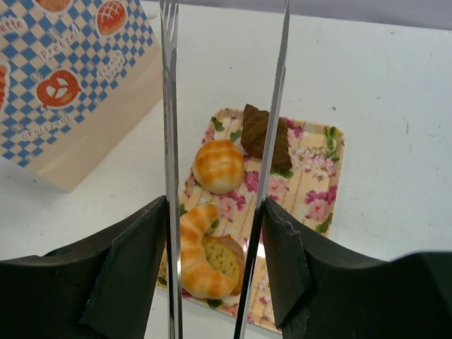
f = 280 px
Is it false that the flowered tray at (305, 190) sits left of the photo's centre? Yes.
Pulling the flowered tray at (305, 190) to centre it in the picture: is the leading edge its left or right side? Left.
